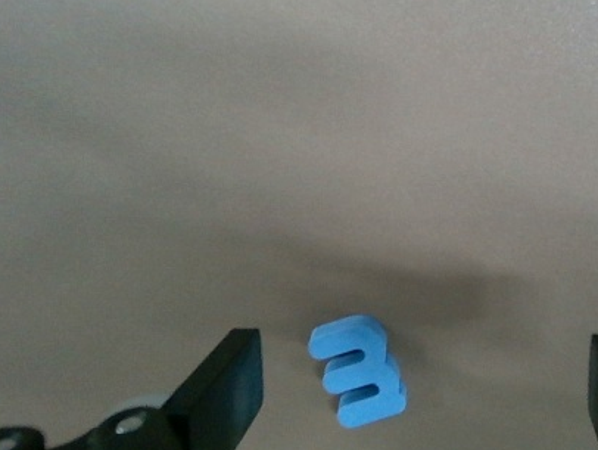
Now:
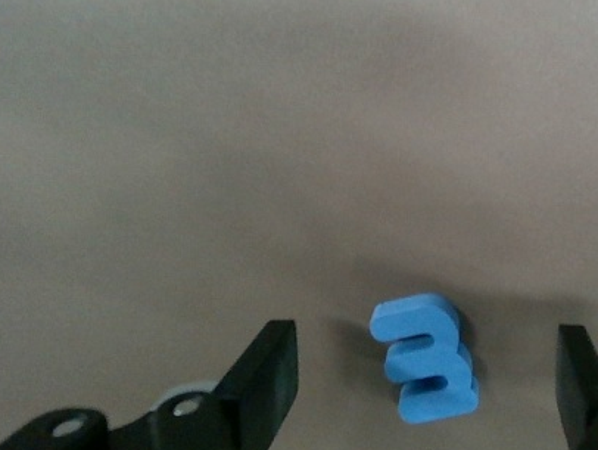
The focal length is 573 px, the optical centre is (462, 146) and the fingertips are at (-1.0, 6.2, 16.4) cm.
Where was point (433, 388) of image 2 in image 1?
[367, 395]
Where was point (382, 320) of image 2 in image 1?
[319, 341]
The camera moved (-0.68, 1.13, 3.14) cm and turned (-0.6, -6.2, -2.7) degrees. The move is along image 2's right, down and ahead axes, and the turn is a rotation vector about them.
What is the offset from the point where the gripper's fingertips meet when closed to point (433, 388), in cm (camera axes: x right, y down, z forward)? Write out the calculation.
Match in image 1: (367, 395)
Lens distortion: small, but there's too little parallax to triangulate reliably
Depth by eye: about 16.3 cm
Right of the camera = (x - centre x) * depth / focal length = (433 - 462) * 16.3 / 573 = -0.8 cm
Down from the camera = (y - centre y) * depth / focal length = (388 - 146) * 16.3 / 573 = 6.9 cm
From the fingertips = (right, down, depth) - fingertips = (-0.8, 6.9, 16.3) - (-1.0, 6.2, 16.4) = (0.2, 0.7, -0.1) cm
Would the fingertips close on that exact spot? yes
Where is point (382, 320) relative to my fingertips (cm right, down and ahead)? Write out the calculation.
Match in image 1: (319, 341)
Lens distortion: small
With the camera's turn undone = (319, 341) rotated by (0.6, 6.2, 2.7) degrees = (375, 325)
Disparity in x = 375 - 382 = -7 px, too small to triangulate
Depth by eye: about 15.8 cm
Right of the camera = (x - centre x) * depth / focal length = (382 - 462) * 15.8 / 573 = -2.2 cm
Down from the camera = (y - centre y) * depth / focal length = (320 - 146) * 15.8 / 573 = 4.8 cm
From the fingertips = (right, down, depth) - fingertips = (-2.2, 4.8, 15.8) - (-1.0, 6.2, 16.4) = (-1.2, -1.4, -0.6) cm
Would the fingertips close on that exact spot? maybe
